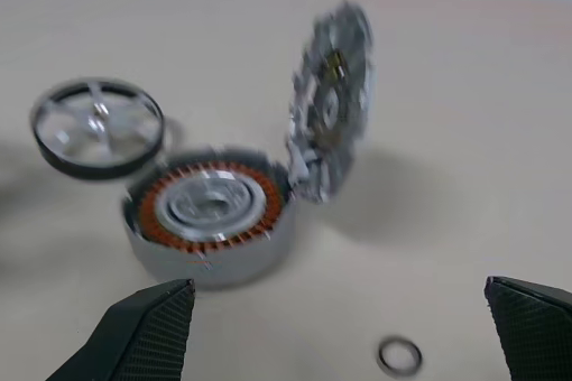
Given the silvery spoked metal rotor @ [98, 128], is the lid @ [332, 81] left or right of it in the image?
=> Right.
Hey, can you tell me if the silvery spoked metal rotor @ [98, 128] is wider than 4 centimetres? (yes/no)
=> Yes.
